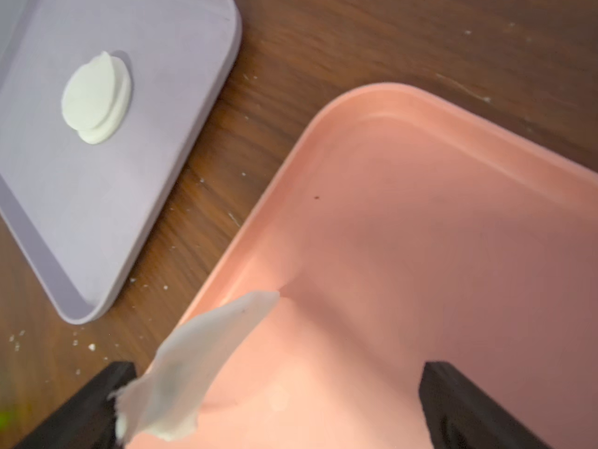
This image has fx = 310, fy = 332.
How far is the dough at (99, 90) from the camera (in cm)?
23.8
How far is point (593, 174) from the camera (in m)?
0.10
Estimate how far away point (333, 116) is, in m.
0.15
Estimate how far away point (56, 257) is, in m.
0.25
